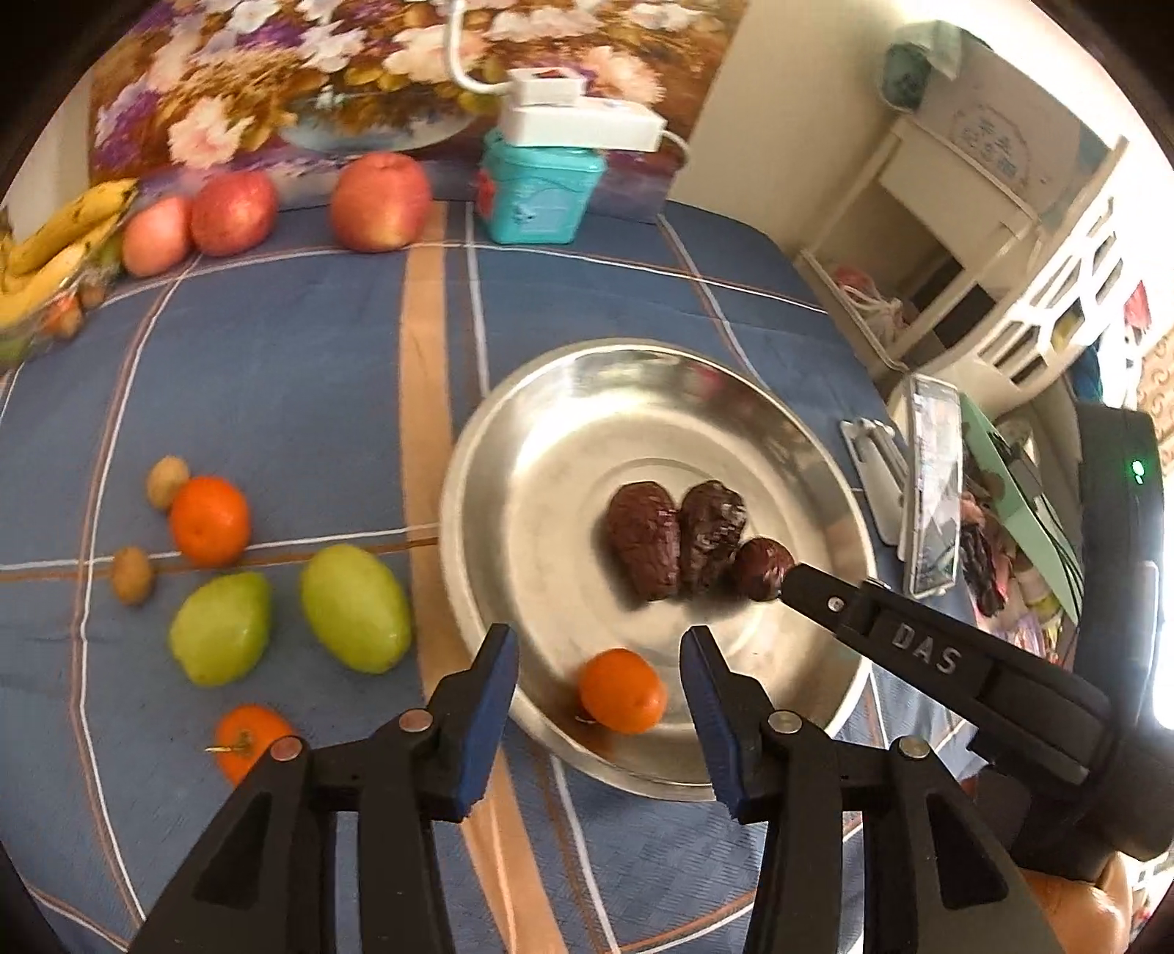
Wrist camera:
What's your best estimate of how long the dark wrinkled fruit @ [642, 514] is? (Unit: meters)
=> 0.052 meters
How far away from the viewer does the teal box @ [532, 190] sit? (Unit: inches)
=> 9.9 inches
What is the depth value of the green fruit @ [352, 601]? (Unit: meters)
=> 0.137 meters
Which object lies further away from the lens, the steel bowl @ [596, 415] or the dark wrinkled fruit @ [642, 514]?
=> the steel bowl
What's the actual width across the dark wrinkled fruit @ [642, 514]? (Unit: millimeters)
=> 30 millimeters
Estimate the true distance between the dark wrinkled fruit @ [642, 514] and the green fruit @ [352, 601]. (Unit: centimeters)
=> 12.2 centimeters
